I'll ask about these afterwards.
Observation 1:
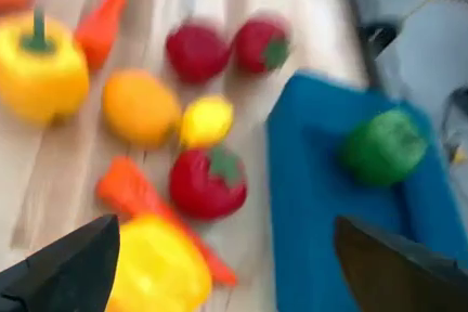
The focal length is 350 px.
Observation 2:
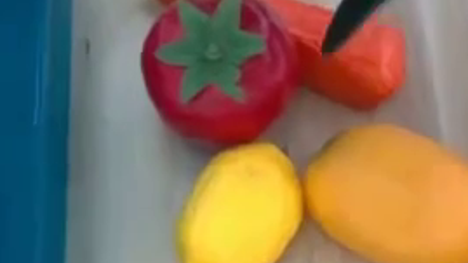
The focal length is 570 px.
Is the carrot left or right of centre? Right.
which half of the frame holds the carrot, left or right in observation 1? Left.
